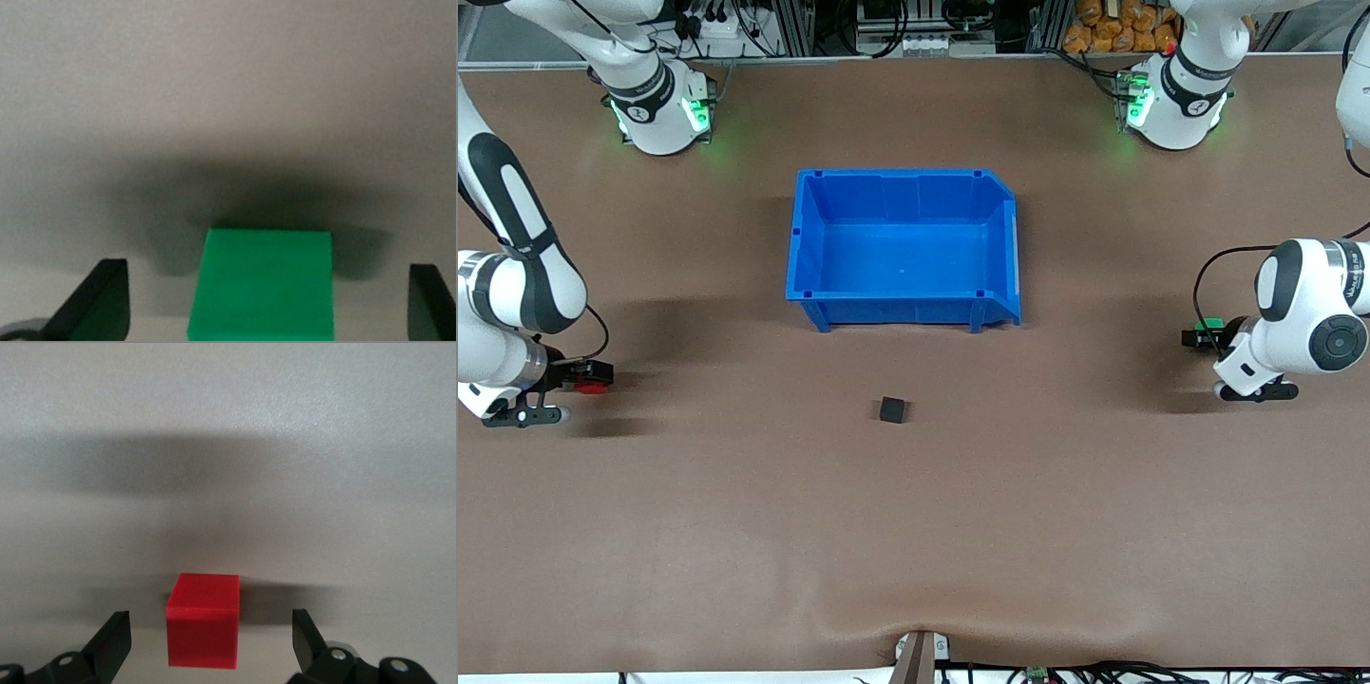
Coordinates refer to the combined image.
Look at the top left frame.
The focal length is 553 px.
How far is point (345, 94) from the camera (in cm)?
12.9
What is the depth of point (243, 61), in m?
0.125
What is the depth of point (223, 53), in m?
0.124
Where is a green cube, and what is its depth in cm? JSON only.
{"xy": [265, 340], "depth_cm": 12.3}
